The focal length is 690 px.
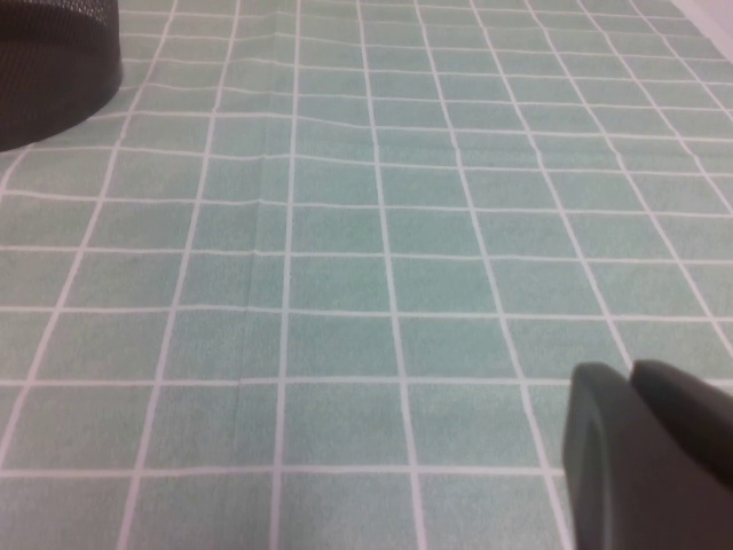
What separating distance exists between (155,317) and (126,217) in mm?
92

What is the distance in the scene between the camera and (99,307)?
1.131 feet

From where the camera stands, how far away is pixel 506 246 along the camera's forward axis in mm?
416

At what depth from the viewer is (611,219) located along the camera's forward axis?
0.45m

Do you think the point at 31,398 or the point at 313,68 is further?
the point at 313,68

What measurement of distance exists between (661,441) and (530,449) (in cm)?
22.6

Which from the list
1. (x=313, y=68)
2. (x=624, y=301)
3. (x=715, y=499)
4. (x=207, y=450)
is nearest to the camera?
(x=715, y=499)

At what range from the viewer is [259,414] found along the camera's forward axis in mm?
301

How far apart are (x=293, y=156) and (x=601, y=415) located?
0.40 metres

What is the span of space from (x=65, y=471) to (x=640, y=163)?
42.7 centimetres

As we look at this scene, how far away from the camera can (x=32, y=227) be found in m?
0.39

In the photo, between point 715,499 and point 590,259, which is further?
point 590,259

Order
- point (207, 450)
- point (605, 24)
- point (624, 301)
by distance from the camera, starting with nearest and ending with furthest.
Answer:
point (207, 450)
point (624, 301)
point (605, 24)

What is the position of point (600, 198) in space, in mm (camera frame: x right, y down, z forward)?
(158, -61, 466)

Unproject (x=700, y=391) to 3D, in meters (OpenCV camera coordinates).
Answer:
(0.049, 0.015, 0.101)

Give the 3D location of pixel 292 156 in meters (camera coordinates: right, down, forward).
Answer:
(-0.049, -0.092, 0.477)

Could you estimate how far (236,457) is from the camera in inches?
11.11

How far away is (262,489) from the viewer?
0.27 metres

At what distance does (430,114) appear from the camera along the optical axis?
542 mm

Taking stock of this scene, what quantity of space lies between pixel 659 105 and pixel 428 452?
0.43 m

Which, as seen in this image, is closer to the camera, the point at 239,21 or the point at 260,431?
the point at 260,431

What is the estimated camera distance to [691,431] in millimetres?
87

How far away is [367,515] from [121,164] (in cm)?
29.5
